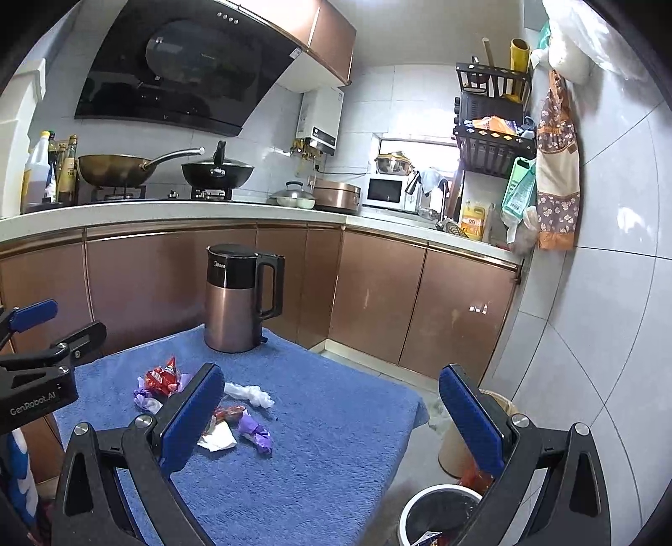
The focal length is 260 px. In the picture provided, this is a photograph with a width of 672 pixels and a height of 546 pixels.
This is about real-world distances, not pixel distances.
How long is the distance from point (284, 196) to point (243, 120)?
0.529 meters

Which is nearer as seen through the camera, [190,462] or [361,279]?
[190,462]

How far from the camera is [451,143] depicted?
141.6 cm

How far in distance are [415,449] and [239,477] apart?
32.79 inches

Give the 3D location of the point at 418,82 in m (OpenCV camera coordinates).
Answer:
(0.647, -1.566, 1.365)

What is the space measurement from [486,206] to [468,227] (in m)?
0.196

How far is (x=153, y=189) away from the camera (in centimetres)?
88.8

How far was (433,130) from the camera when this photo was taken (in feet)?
4.715

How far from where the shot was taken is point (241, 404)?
1.364 feet

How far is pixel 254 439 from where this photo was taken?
32.9 cm

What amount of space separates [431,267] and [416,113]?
4.015ft

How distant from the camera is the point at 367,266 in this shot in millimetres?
1287

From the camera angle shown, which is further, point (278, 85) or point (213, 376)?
point (278, 85)

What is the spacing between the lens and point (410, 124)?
4.931 ft

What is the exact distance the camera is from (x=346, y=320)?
4.632 feet

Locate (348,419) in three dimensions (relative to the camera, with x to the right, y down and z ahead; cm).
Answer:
(3.1, 22.9, 42.5)

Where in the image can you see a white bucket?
(437, 517)

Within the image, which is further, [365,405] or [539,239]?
[539,239]
